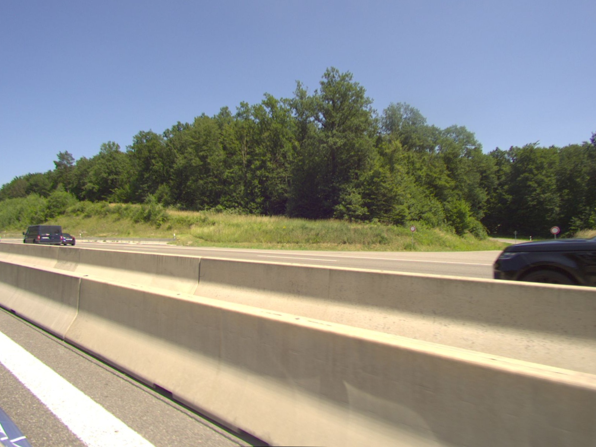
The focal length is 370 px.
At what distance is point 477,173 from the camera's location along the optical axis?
73.7m

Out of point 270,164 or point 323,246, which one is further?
point 270,164

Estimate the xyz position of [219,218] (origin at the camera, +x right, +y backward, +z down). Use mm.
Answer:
(-11681, -55104, -794)

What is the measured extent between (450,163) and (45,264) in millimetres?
67937

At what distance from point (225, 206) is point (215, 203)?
5.95 m

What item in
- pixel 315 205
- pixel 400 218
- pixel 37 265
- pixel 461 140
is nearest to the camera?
pixel 37 265

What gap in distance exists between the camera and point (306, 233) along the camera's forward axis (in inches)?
1597

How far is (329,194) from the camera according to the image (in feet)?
192

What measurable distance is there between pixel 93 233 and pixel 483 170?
3085 inches

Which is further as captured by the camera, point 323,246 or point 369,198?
point 369,198

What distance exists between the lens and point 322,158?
55878 mm

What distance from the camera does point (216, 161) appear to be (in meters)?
71.5

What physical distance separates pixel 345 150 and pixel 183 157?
121 feet

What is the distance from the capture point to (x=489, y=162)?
2874 inches

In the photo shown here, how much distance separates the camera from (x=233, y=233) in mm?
44477

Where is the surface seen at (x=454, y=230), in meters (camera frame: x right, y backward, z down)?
(23.08, -55.88, 1.00)

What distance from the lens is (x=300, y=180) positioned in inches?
2189

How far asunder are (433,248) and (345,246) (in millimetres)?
11515

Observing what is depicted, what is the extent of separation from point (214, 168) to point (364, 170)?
1202 inches

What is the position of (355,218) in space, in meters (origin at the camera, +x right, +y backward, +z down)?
(7.42, -48.08, -0.67)

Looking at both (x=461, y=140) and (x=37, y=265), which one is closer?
(x=37, y=265)

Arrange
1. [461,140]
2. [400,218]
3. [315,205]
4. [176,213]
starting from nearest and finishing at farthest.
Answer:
[400,218], [315,205], [176,213], [461,140]

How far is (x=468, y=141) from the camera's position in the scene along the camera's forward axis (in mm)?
72824
